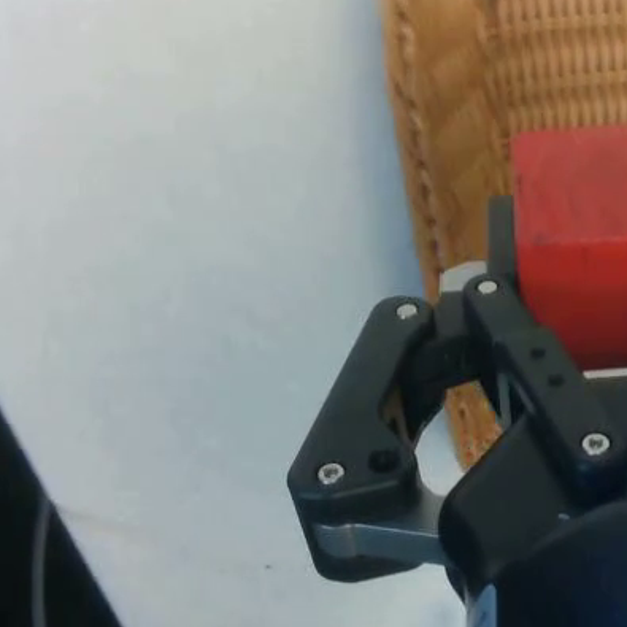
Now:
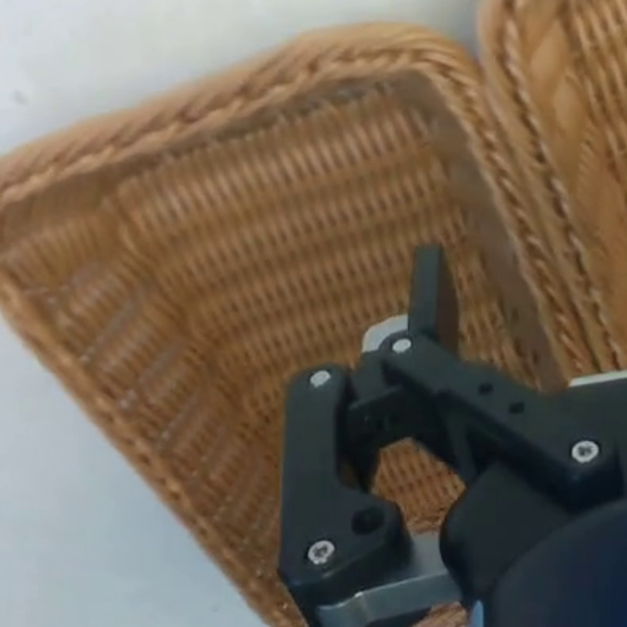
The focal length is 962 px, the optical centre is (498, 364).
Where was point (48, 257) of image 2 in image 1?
[438, 16]
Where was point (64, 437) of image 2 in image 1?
[310, 219]
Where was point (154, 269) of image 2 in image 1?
[491, 64]
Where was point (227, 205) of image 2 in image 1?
[590, 17]
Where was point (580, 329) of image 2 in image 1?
out of view
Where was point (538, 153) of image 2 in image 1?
out of view
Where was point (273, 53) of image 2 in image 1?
out of view
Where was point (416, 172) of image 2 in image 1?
out of view
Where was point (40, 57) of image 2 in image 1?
out of view
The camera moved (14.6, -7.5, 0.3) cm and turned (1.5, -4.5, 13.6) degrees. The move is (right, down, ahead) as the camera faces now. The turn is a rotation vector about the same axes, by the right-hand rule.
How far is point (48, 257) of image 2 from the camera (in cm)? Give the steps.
In image 1: (438, 16)
Lens distortion: small
Without the rotation = (438, 16) rotated by (-1.5, 4.5, -13.6) degrees = (437, 60)
Parallax in x = 437 − 48 = 389 px
Pixels from centre = 437 − 498 = -61 px
Depth = (focal length × move right − pixels from centre × move ahead) ÷ parallax = (962 × 14.6 − (-61) × 0.3) ÷ 389 = (14045.2 − (-18.3)) ÷ 389 = 14063.5 ÷ 389 = 36.2 cm
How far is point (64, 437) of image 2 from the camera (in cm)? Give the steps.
In image 1: (310, 219)
Lens distortion: small
Without the rotation = (310, 219) rotated by (-1.5, 4.5, -13.6) degrees = (362, 285)
Parallax in x = 362 − 64 = 298 px
Pixels from centre = 362 − 498 = -136 px
Depth = (focal length × move right − pixels from centre × move ahead) ÷ parallax = (962 × 14.6 − (-136) × 0.3) ÷ 298 = (14045.2 − (-40.8)) ÷ 298 = 14086 ÷ 298 = 47.3 cm
